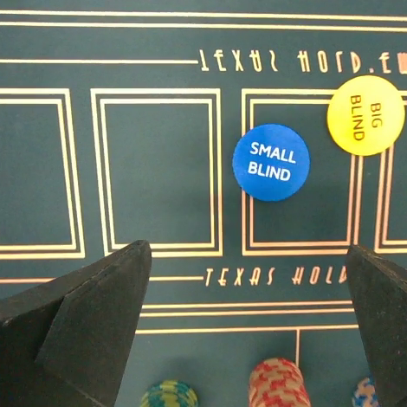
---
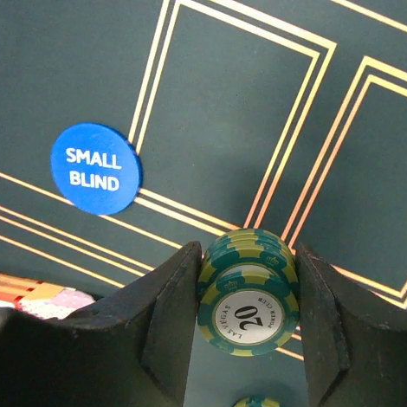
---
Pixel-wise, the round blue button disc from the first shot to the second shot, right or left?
left
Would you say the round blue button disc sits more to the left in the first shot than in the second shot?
no
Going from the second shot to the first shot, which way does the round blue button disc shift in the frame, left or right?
right
